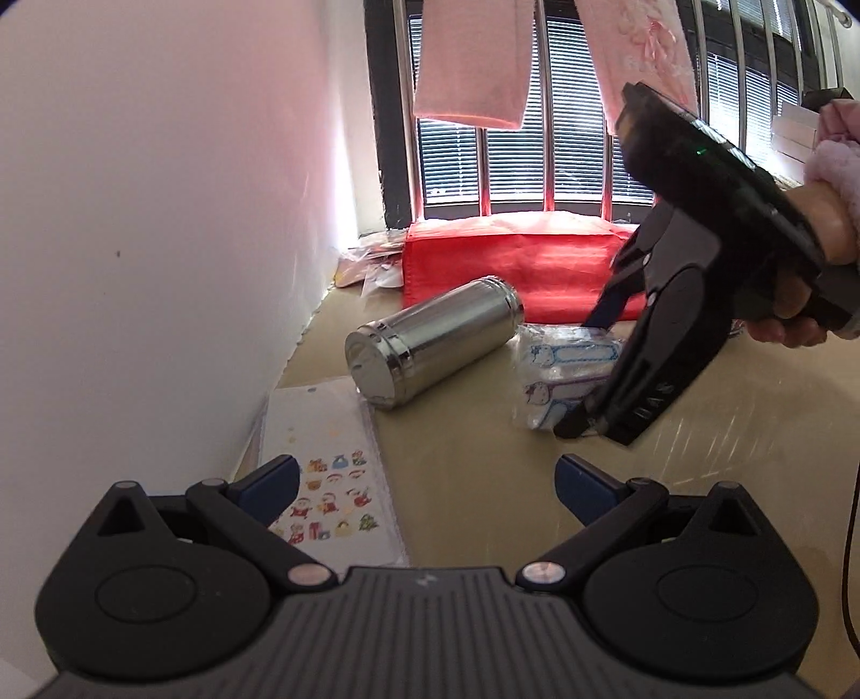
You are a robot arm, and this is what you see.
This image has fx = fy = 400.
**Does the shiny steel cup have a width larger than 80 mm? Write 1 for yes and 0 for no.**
0

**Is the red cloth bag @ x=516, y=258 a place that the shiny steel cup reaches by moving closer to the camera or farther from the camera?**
Farther

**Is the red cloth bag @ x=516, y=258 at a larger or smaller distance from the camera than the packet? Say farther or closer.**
Farther

